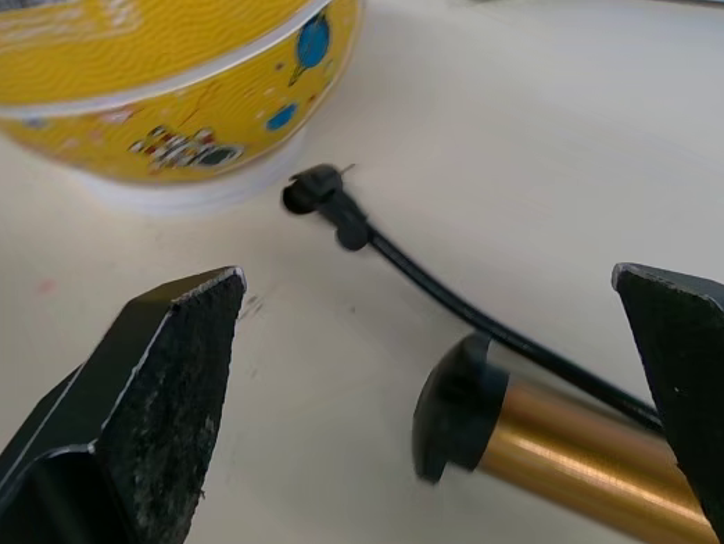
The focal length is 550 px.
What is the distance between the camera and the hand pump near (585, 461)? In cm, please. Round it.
approx. 16 centimeters
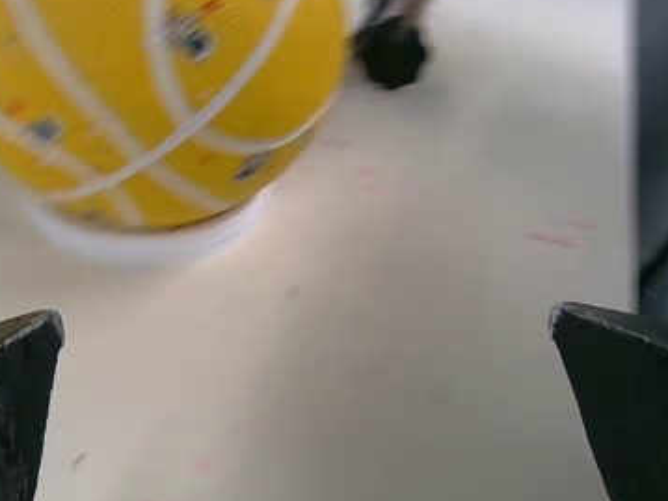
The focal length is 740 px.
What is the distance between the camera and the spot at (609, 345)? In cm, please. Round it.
approx. 9 centimeters
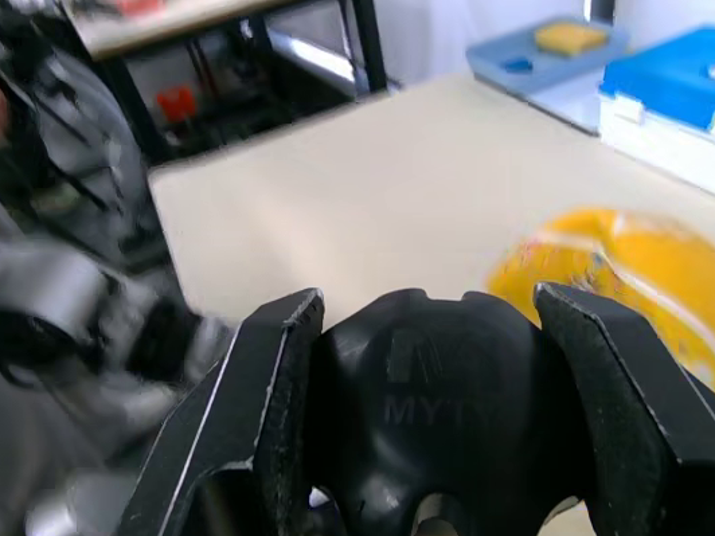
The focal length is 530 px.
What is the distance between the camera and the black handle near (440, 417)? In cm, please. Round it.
approx. 7 centimeters
